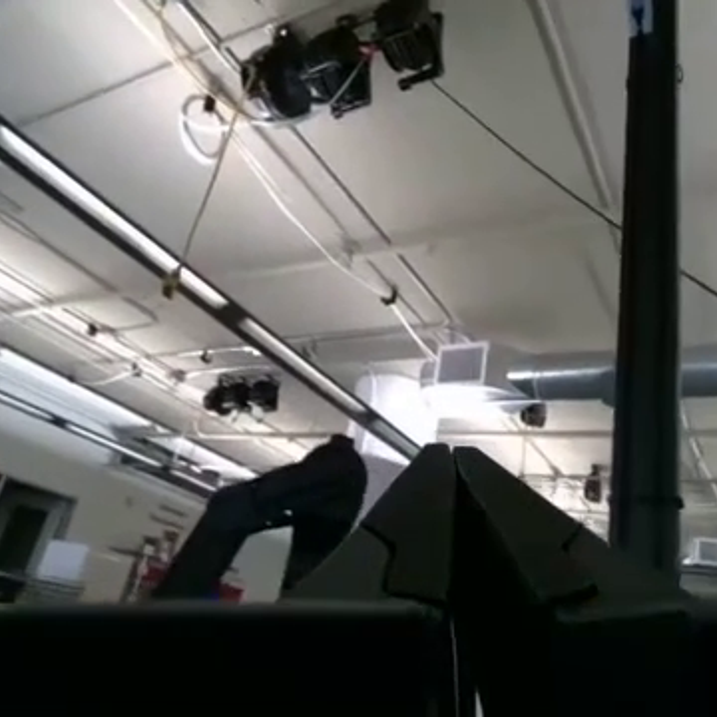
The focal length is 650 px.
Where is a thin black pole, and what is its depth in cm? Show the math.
Pixel: (644, 445)
Edges: (622, 287), (678, 287)
Apparent span = 678 − 622 = 56 px
True span ≈ 3.7 cm
Distance from the camera = focal length × true span / apparent span = 650 × 3.7 / 56 = 42.9 cm
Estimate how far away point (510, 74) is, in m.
2.471
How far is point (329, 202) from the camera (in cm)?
325.4
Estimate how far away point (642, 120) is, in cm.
51.9
